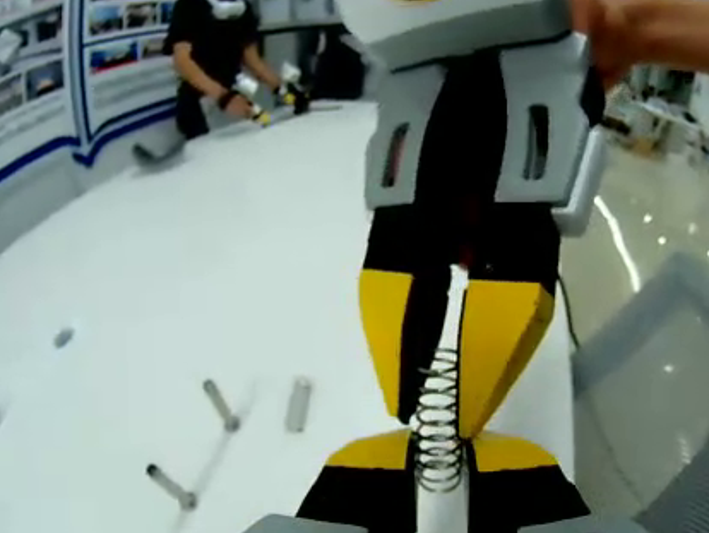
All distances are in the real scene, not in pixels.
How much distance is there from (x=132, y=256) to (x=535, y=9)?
62.6 centimetres

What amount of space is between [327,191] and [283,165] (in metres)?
0.216

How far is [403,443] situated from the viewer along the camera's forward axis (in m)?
0.095

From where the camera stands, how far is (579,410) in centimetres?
28.2

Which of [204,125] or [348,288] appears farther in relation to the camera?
[204,125]

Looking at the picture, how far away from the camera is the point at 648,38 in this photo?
0.115m

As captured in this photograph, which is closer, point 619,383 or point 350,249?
point 619,383

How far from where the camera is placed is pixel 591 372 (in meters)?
0.292

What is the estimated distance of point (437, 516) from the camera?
0.689 ft

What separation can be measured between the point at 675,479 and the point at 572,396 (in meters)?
0.132

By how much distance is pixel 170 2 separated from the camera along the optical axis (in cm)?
174.5

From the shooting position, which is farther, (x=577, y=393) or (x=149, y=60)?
(x=149, y=60)

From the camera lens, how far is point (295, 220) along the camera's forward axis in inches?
23.62

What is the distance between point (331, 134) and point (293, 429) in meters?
0.985

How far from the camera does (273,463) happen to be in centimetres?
25.7

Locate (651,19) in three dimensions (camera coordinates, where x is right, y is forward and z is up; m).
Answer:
(0.147, 0.109, 0.134)

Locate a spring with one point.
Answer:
[437, 420]

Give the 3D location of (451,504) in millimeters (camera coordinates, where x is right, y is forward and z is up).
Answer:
(61, 216, -174)
